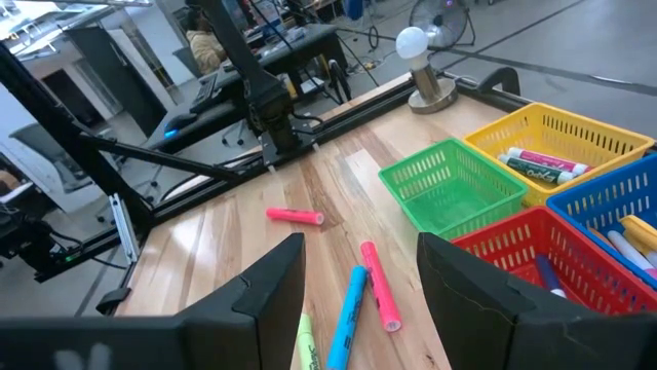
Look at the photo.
1. Where do I need to move, side to side and up and down, to be pointing at the pink marker at column 388, row 312 (cm)? Just the number. Use signs: + is right and up.
[+4.6, -17.2]
2. Quick one: is the blue basket at column 617, row 195 leftward of the tool tip? True or false?
false
3. depth of the yellow basket at column 541, row 128
[cm] Just the number.
43.1
4. How far do I need to slide sideways to line up with the yellow basket at column 541, row 128 (cm)? Just the number. Positive means right.
+26.5
5. Estimate the distance between the camera and the green basket at column 455, row 191. [cm] Just the number.
44.4
